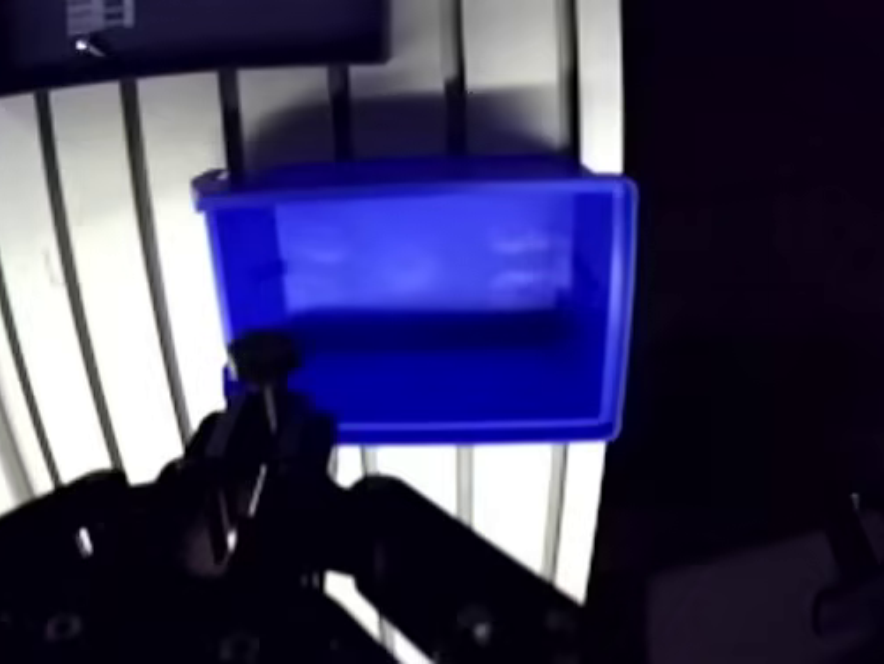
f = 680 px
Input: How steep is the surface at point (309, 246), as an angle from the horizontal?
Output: 0°.
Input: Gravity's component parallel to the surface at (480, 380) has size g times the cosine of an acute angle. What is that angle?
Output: 4°.
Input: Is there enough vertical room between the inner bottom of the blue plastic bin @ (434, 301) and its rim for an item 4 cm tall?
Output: Yes.
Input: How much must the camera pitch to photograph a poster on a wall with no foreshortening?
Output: 67°.
